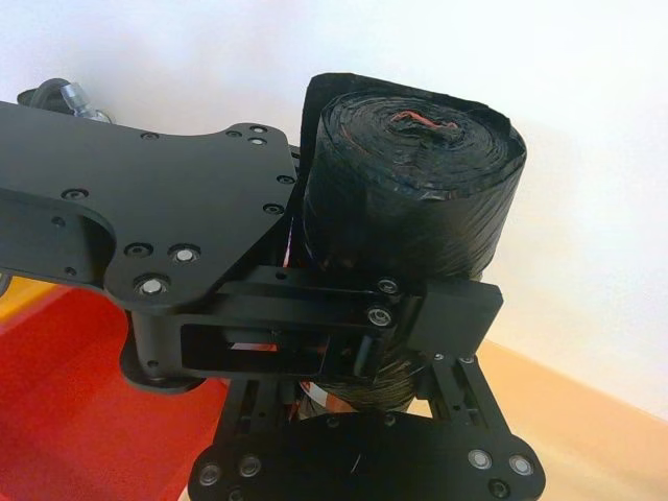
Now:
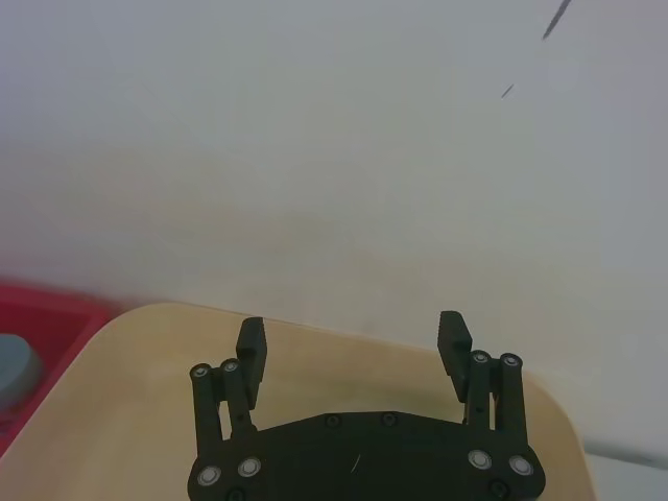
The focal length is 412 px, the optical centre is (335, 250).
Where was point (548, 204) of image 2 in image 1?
out of view
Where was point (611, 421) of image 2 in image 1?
out of view
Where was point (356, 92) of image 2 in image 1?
out of view
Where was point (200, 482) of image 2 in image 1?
on the gripper
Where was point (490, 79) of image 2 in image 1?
out of view
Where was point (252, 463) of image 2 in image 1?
on the gripper
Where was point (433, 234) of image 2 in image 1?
out of view
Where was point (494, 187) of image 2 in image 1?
out of view
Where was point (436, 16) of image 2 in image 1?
out of view
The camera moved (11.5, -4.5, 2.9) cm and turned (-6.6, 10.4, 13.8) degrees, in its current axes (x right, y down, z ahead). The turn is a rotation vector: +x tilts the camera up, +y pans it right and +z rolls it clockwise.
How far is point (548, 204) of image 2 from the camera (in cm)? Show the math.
Match in image 1: out of view, so can't triangulate
Depth ≈ 20.5 cm
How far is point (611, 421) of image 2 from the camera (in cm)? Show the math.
Match in image 1: out of view, so can't triangulate
Depth ≈ 32.6 cm
